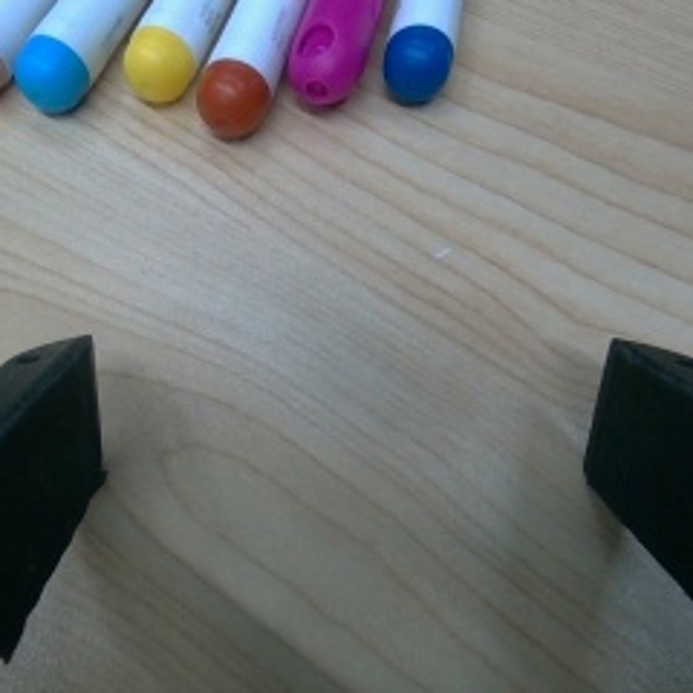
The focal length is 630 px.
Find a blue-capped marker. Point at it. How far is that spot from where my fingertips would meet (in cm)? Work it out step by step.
Where the fingertips would meet: at (331, 382), depth ~ 11.2 cm
Blue-capped marker: at (420, 47), depth ~ 13.1 cm
Forward = object depth - fingertip depth = 13.1 - 11.2 = 1.9 cm
Right of the fingertips ~ 2.0 cm
Down from the fingertips ~ -6.9 cm
Straight-line distance = sqrt(forward**2 + right**2 + down**2) = sqrt(1.9**2 + 2.0**2 + (-6.9)**2) = 7.4 cm
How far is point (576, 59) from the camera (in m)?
0.149
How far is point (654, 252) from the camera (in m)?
0.122
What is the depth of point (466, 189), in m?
0.130
